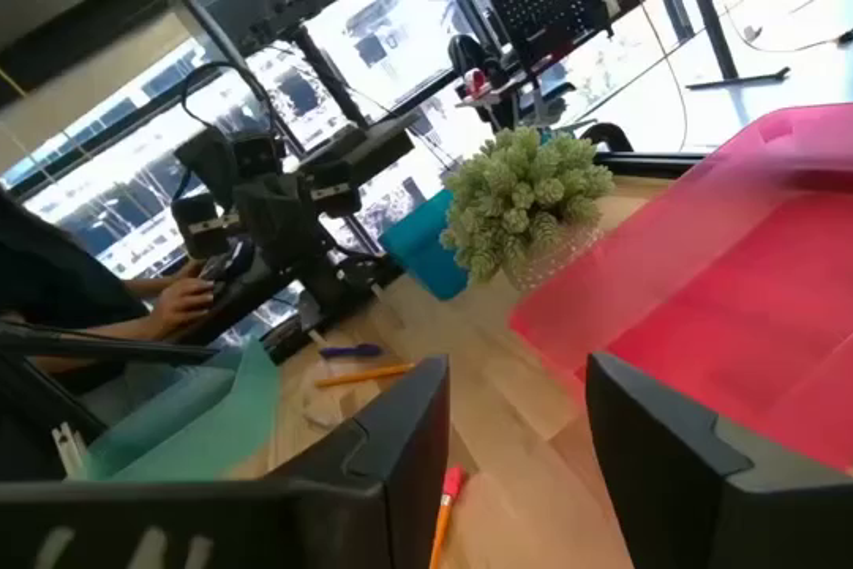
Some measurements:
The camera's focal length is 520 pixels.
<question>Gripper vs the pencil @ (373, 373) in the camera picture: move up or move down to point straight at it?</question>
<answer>down</answer>
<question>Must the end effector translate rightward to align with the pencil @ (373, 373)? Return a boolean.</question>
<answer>false</answer>
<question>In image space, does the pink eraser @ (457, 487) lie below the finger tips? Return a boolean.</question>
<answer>true</answer>
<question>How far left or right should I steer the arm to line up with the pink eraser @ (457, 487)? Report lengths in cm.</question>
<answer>left 2.2 centimetres</answer>
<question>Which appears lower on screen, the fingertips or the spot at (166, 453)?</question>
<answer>the spot at (166, 453)</answer>
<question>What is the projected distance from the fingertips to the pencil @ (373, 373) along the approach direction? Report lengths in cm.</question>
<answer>36.8 centimetres</answer>
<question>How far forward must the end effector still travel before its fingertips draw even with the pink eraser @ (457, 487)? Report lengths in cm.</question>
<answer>17.1 centimetres</answer>
